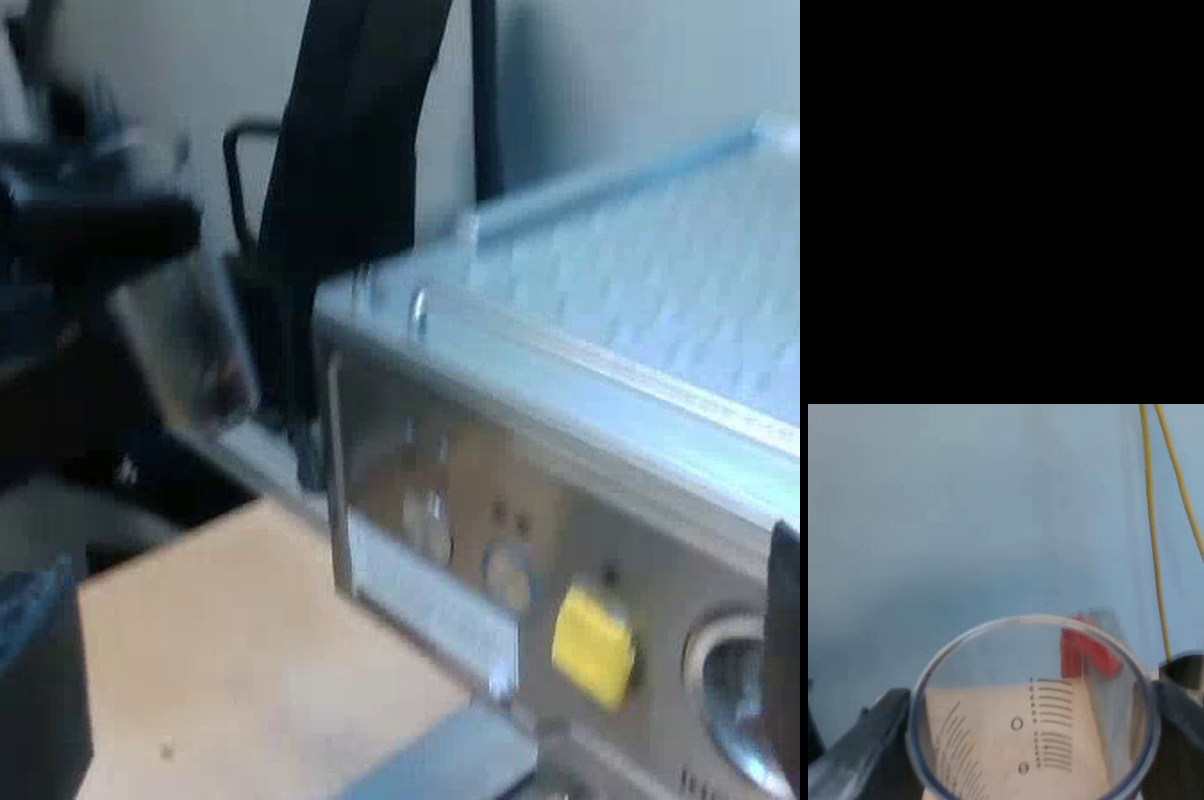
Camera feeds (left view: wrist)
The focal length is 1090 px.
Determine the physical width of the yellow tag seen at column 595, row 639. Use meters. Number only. 0.021
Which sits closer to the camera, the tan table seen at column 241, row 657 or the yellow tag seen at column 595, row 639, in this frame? yellow tag
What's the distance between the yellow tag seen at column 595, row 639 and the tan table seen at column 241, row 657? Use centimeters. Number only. 43.8
